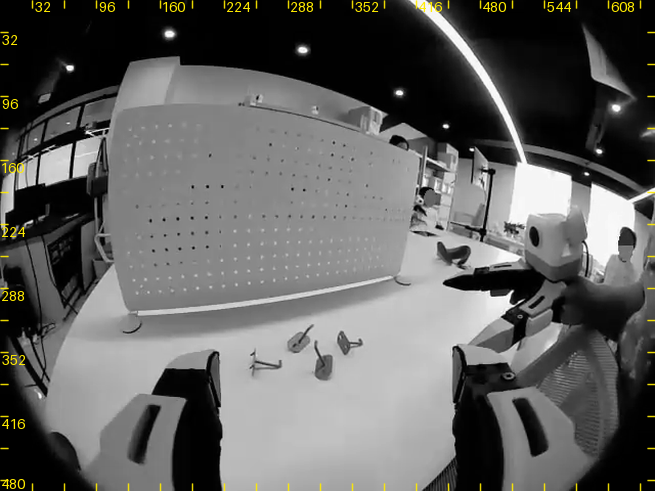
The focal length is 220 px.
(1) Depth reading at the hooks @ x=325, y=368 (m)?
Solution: 0.273 meters
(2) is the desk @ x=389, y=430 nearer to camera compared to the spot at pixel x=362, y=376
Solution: yes
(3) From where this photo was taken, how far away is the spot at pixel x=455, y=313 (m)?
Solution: 0.455 meters
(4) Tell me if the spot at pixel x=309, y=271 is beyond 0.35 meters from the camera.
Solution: yes
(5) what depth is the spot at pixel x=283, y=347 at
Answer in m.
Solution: 0.309 meters
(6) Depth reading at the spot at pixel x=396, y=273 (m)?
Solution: 0.638 meters
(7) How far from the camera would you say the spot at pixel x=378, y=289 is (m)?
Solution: 0.550 meters
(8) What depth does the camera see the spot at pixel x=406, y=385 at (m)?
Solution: 0.249 meters
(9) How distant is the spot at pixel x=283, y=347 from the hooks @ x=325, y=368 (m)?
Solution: 0.076 meters
